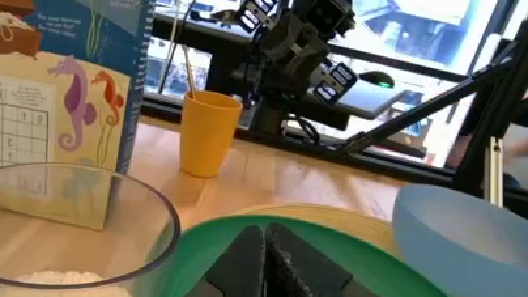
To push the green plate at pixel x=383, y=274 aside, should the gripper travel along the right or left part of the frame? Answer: right
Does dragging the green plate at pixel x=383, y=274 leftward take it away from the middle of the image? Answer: no
